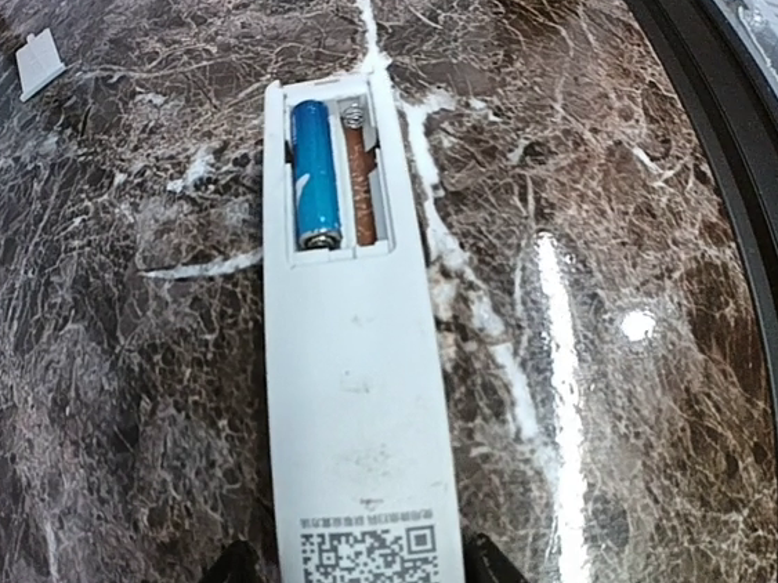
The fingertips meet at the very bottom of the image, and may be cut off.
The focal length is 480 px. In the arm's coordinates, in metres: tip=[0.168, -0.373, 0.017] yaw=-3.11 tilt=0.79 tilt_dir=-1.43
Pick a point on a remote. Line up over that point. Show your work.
Remote: pixel (361, 391)
Going straight down, the gripper lands at: (360, 561)
Gap right in the image ≈ 0.002 m
Gap up in the image ≈ 0.036 m
Image right, in the arm's axes = (cos(yaw), sin(yaw)) = (cos(-3.11), sin(-3.11)) = (-1.000, -0.032)
Image up, in the arm's axes = (-sin(yaw), cos(yaw)) = (0.032, -1.000)
Move = gap right · image right + gap up · image up = 0.002 · (-1.000, -0.032) + 0.036 · (0.032, -1.000) = (-0.001, -0.036) m
New position = tip + move = (0.168, -0.373) + (-0.001, -0.036) = (0.167, -0.409) m
Distance to move = √((-0.001)² + (-0.036)²) = 0.036 m
Already lined up (within 0.02 m)? 0.036 ≥ 0.02, so no
